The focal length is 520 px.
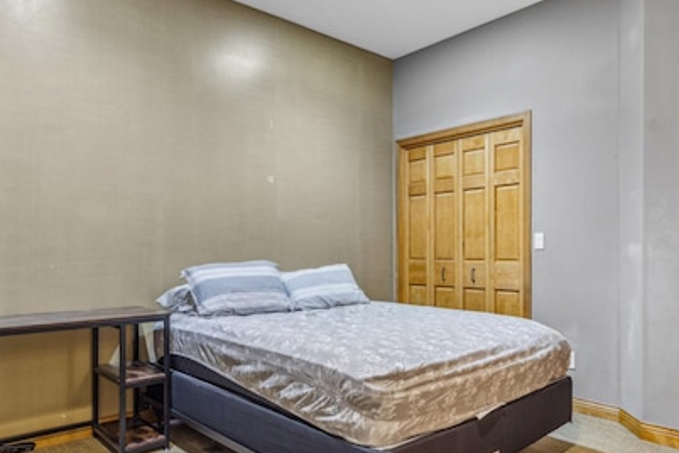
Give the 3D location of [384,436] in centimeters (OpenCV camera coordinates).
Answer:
(17, 77, 190)

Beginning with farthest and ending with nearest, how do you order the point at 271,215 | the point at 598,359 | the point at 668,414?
the point at 271,215 → the point at 598,359 → the point at 668,414

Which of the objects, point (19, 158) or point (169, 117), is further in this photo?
point (169, 117)

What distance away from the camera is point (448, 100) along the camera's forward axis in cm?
452

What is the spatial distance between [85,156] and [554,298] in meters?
3.27

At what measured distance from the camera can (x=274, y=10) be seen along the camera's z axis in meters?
4.13

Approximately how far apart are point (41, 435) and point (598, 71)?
415 cm

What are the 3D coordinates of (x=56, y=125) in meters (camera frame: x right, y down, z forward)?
(-1.66, -0.59, 3.23)

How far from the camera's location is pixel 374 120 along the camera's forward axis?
16.2ft

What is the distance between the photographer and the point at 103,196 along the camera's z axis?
3.37 metres

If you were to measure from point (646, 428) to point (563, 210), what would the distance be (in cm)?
150

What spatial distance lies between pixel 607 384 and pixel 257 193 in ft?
9.35

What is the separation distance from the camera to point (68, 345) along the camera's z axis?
322 centimetres

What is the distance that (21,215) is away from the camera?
3.08 metres

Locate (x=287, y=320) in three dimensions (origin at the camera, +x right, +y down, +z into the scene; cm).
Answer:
(-29, 55, 309)

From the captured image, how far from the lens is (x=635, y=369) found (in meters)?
3.09

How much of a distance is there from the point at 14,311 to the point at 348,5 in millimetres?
2997

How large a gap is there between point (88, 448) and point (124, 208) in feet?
4.68

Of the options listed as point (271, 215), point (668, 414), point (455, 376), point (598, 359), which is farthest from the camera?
point (271, 215)

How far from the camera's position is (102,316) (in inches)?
115

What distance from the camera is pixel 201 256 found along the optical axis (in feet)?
12.5

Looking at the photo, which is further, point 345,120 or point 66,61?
point 345,120
